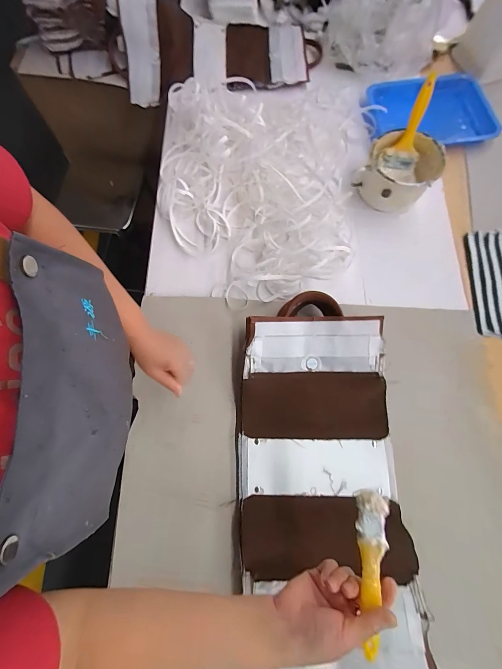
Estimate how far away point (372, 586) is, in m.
0.285
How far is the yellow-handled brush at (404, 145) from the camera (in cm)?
58.6
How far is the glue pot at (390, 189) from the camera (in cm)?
61.7
